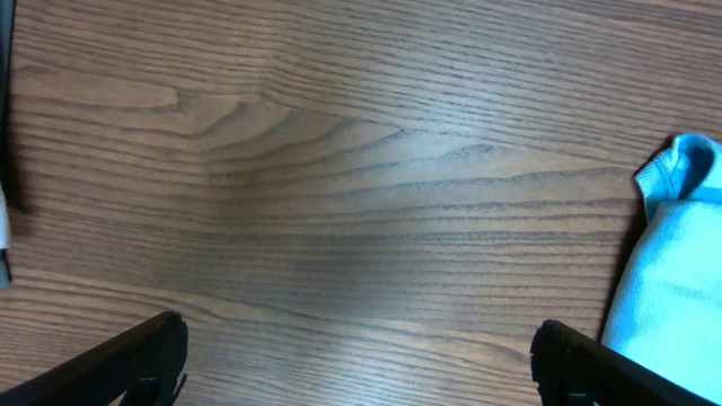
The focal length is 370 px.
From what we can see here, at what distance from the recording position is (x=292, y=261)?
0.744 ft

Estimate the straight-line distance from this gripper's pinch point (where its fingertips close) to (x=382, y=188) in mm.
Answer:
133

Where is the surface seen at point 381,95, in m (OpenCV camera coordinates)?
(0.011, -0.063, 0.213)

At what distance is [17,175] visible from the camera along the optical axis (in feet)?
0.710

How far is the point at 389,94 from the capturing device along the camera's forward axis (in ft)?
0.697

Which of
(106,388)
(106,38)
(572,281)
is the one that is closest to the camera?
(106,388)

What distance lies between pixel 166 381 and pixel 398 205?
158 millimetres

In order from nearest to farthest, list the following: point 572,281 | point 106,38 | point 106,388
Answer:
1. point 106,388
2. point 106,38
3. point 572,281

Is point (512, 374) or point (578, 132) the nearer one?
point (578, 132)

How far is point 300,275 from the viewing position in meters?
0.228

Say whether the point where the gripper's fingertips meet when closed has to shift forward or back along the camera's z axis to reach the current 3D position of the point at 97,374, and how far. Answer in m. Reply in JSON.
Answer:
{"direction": "back", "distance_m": 0.031}

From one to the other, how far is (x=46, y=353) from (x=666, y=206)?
0.394 meters

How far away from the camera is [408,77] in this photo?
21.1cm

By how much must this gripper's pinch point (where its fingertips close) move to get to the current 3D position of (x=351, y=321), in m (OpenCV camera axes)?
(-0.006, 0.041, 0.138)

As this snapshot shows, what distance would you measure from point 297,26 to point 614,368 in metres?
0.209

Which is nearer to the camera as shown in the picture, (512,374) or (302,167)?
(302,167)

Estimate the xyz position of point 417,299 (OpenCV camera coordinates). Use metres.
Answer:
(0.035, 0.060, 0.232)

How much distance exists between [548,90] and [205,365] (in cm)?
27.3

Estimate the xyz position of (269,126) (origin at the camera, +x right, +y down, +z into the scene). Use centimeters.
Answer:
(-5.5, -4.6, 21.4)

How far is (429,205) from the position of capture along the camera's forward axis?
0.731 feet

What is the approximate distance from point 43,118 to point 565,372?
280 mm

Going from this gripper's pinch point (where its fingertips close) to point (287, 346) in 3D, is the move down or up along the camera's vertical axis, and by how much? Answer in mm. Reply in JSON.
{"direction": "down", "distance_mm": 58}

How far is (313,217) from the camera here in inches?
8.77

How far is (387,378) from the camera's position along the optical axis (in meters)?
0.240

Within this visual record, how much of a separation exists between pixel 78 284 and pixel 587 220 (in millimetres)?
320

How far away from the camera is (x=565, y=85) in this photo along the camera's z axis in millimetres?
213
